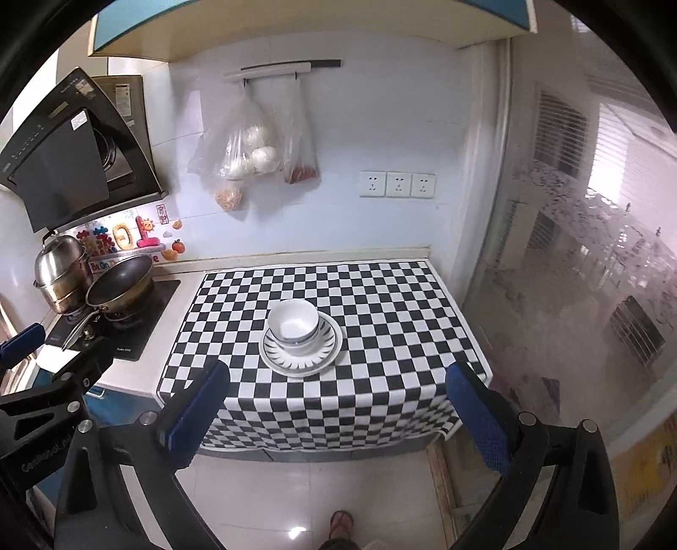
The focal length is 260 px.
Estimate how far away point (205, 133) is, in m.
0.611
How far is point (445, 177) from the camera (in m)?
0.779
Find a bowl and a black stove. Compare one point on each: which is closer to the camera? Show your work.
Bowl: pixel (292, 320), depth: about 59.1 cm
Black stove: pixel (130, 329), depth: about 67.9 cm
Depths: 59.1 < 67.9
Closer: bowl
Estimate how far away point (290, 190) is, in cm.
79.3
